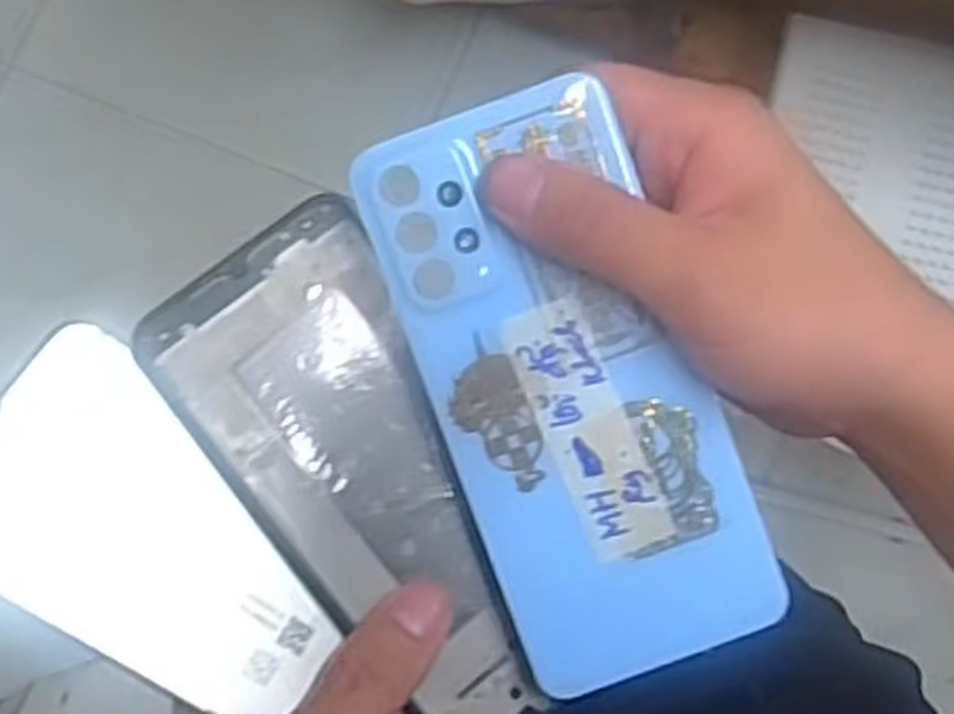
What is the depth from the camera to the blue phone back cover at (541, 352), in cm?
30.0
